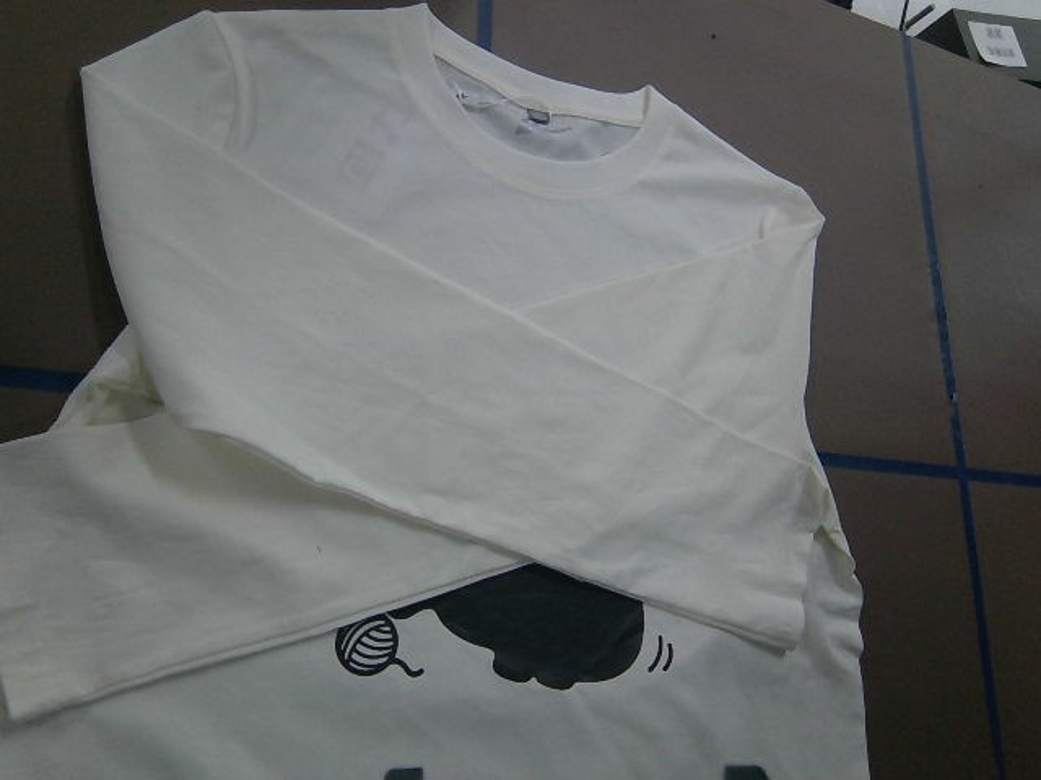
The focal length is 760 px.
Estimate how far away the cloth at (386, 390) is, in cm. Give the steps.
Real size ≈ 43.6 cm
Edge pixels: (77, 390), (802, 390)
Size in the image = 802 - 77 = 725 px
Depth = focal length * real size / size in the image = 760 * 43.6 / 725 = 45.7 cm
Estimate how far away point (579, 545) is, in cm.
43.3
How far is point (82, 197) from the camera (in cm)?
37.3
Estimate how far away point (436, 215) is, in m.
0.448
